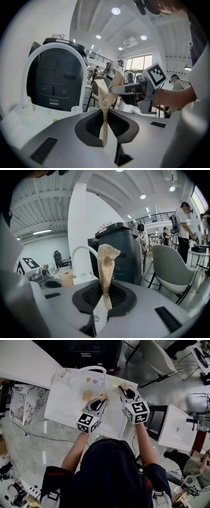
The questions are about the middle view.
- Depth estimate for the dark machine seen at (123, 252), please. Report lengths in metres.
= 0.476
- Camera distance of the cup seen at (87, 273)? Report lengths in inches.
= 18.8
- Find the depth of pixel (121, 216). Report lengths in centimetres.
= 494.7
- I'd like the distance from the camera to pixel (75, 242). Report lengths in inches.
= 21.0
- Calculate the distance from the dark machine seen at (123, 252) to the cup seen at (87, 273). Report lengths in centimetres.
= 43.1
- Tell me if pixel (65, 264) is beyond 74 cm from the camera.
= yes
